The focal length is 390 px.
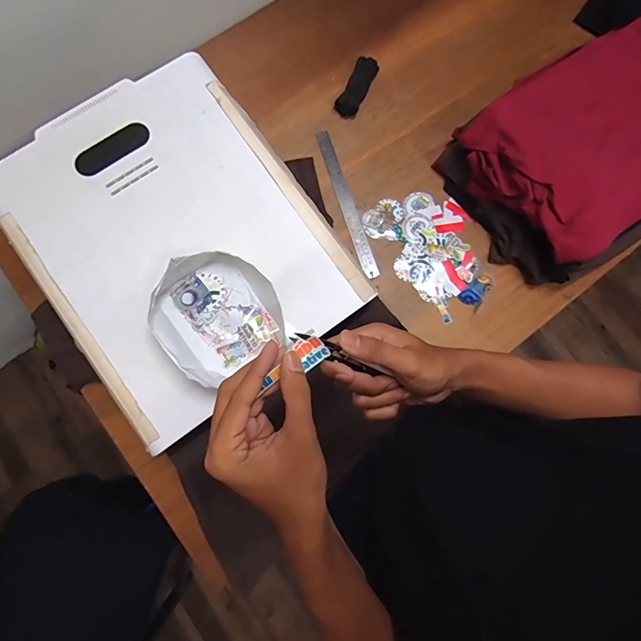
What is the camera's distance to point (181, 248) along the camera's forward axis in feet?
1.898

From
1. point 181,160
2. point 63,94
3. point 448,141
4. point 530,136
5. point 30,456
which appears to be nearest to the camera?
point 181,160

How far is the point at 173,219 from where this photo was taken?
58.8 cm

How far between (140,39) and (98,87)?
0.200m

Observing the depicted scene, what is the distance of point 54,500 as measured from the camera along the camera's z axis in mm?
1003

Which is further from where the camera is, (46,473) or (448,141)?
(46,473)

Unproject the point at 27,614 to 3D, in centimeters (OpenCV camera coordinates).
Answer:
(-65.2, 65.3, 86.8)

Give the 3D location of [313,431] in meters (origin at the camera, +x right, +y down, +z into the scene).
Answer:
(-0.005, 0.082, 0.287)

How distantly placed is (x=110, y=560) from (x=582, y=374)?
1198 millimetres

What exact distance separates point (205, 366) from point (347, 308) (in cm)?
21.9

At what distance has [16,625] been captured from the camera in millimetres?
846

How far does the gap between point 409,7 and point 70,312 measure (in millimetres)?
913

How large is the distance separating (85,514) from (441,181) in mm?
1208

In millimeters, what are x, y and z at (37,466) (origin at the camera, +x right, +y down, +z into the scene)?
(-1059, 547, 1461)

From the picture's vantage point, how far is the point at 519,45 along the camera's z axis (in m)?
0.877

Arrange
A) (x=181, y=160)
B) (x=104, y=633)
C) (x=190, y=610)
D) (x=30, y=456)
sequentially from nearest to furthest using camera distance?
(x=181, y=160)
(x=104, y=633)
(x=190, y=610)
(x=30, y=456)

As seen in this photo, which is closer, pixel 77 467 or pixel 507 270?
pixel 507 270

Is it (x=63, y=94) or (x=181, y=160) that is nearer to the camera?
(x=181, y=160)

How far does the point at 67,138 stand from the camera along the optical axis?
23.46 inches

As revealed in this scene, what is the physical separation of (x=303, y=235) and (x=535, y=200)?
0.406 m

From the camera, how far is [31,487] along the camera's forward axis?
4.724 feet

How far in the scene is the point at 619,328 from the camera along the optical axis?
1.567 m

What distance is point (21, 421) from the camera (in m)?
1.485
